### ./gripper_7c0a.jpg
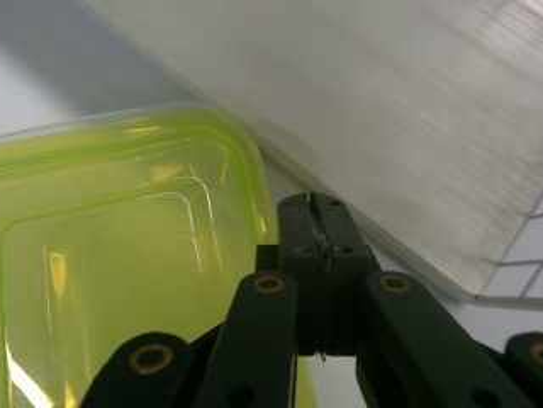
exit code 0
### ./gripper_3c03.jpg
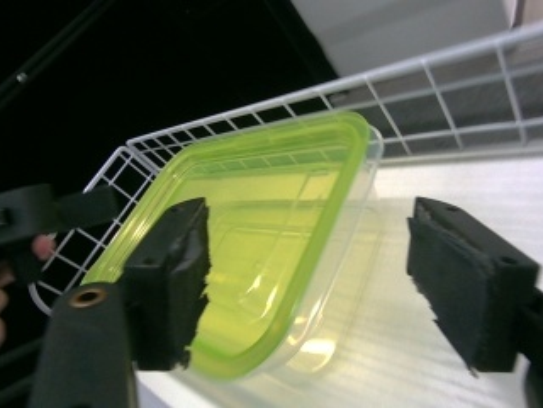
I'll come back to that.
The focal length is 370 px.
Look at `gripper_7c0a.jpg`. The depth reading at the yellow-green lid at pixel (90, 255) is 15.4 centimeters.
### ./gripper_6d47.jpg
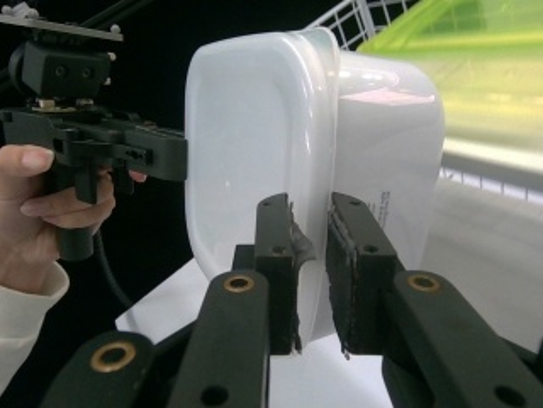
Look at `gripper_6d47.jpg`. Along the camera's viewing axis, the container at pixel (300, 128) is 11.1 centimeters out.
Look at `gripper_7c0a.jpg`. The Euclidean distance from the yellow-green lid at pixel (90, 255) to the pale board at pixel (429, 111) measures 16.0 centimeters.
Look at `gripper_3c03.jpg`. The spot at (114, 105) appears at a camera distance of 116.7 centimeters.
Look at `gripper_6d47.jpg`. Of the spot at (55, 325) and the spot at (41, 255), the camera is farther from the spot at (55, 325).
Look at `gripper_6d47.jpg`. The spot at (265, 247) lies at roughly 7.8 centimeters from the camera.
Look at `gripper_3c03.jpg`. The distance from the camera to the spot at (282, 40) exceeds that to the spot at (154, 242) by 123.4 centimeters.
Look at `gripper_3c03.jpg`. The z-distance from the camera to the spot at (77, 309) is 6.4 centimeters.
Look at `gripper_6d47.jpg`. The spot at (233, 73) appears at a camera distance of 16.2 centimeters.
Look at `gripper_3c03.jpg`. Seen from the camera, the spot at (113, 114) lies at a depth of 116.3 centimeters.
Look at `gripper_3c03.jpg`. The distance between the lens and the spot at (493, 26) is 140.5 centimeters.
